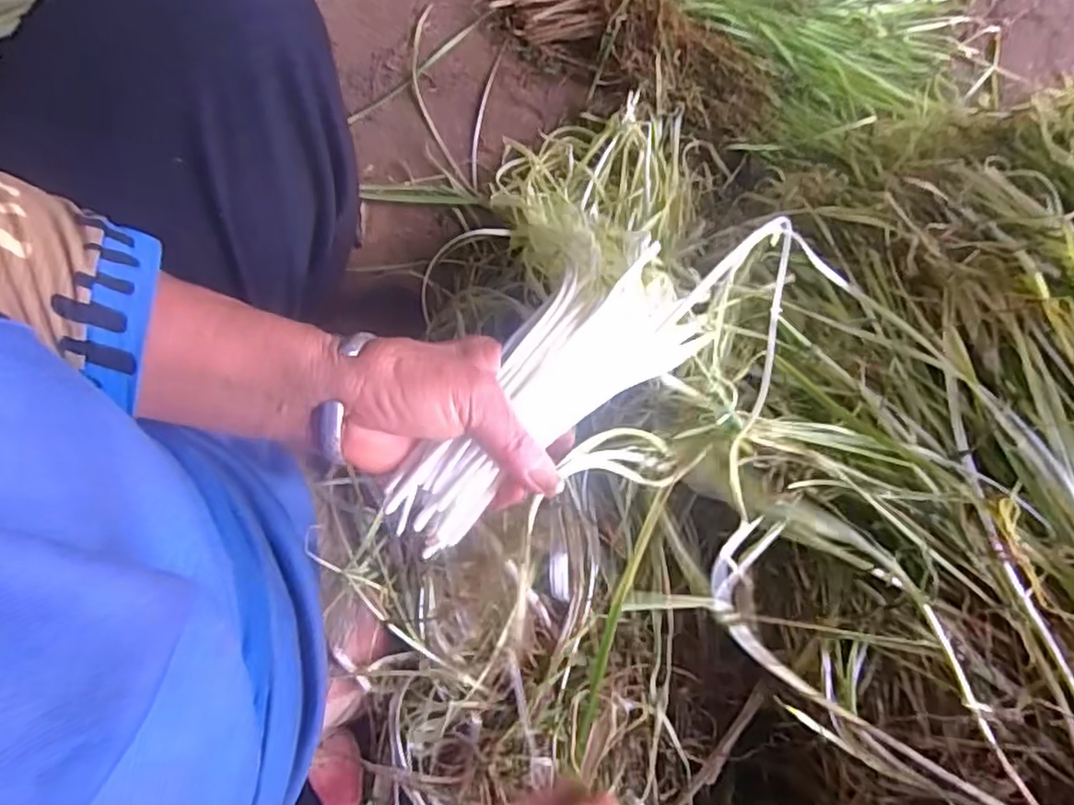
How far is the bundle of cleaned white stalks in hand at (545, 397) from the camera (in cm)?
37.3
